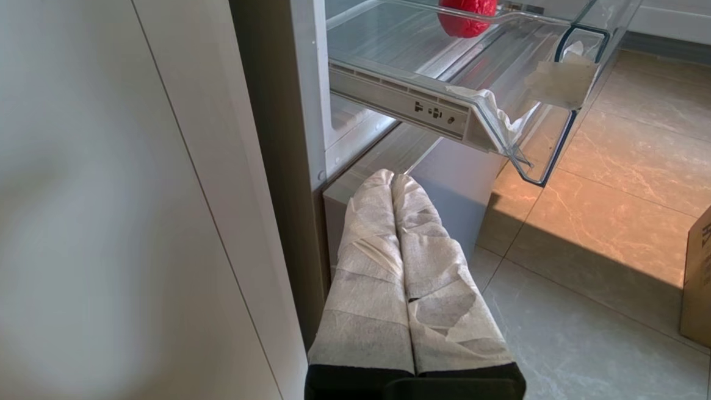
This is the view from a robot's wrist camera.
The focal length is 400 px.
depth to the spot at 589,224	1370 mm
depth to the spot at 656,108	1803 mm
depth to the spot at 544,340	1102 mm
depth to the spot at 648,311	1152 mm
depth to the spot at 569,361	1063 mm
depth to the spot at 608,316	1147 mm
distance camera to the spot at 641,246	1304 mm
